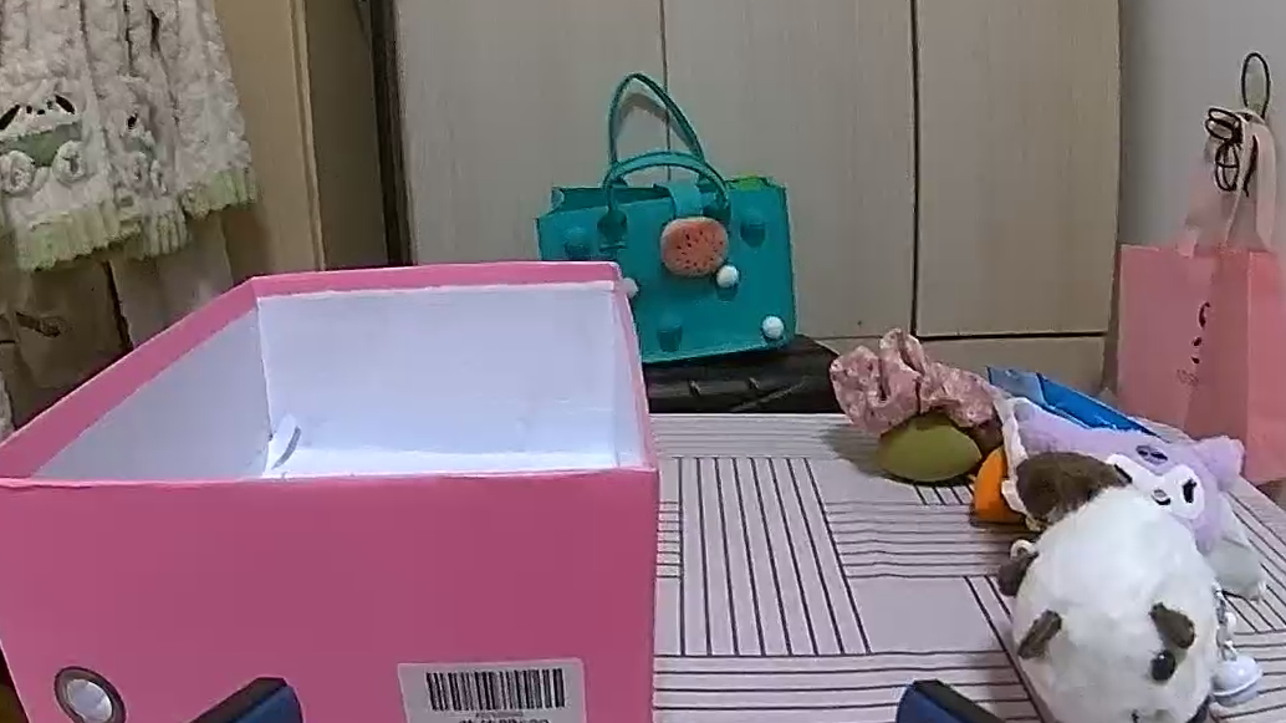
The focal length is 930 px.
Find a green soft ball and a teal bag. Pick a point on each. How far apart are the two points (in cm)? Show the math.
Green soft ball: pixel (919, 452), depth: about 46.7 cm
Teal bag: pixel (698, 250), depth: about 104.3 cm
Difference across the image: about 24.7 cm
Depth difference = 104.3 - 46.7 = 57.6 cm
Distance = sqrt(difference across the image^2 + depth difference^2) = sqrt(24.7^2 + 57.6^2) = 62.7 cm
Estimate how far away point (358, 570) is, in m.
0.23
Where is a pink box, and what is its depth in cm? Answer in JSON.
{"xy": [387, 492], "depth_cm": 22.2}
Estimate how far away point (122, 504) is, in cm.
22.3
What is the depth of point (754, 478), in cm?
49.6
